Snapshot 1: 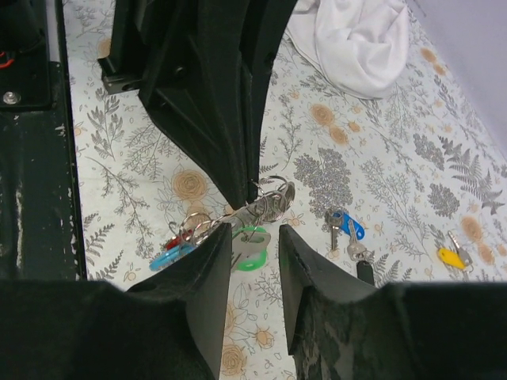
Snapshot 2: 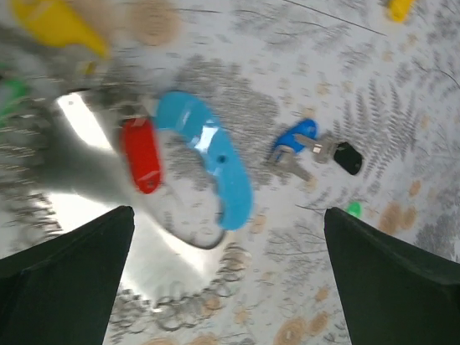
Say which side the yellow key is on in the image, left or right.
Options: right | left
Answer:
left
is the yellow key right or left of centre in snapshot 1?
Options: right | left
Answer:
right
